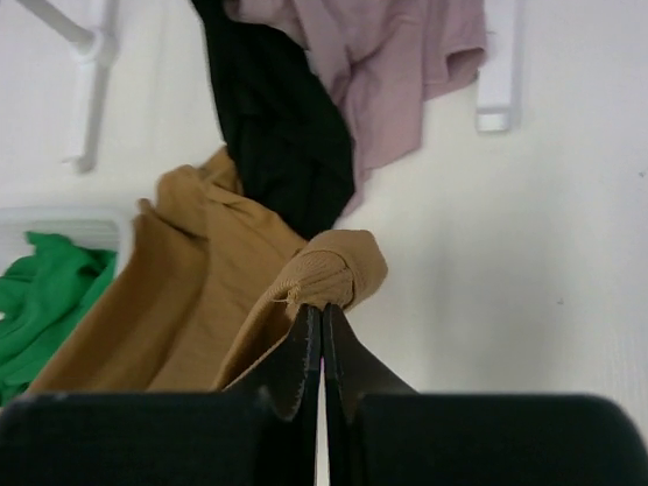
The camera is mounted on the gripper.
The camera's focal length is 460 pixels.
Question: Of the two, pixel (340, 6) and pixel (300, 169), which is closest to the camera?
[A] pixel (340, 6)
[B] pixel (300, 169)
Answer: A

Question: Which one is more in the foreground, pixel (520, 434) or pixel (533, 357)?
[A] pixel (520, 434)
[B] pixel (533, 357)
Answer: A

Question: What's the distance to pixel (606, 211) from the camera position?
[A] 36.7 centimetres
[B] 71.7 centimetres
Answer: A

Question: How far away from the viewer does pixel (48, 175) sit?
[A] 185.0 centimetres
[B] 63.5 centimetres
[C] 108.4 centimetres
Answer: B

